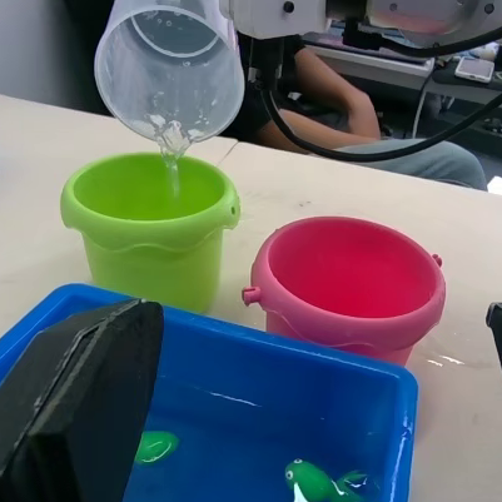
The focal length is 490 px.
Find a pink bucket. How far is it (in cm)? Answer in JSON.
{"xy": [343, 283], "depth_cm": 33.3}
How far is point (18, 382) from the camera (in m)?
0.062
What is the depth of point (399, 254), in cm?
31.6
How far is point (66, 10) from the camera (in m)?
0.812
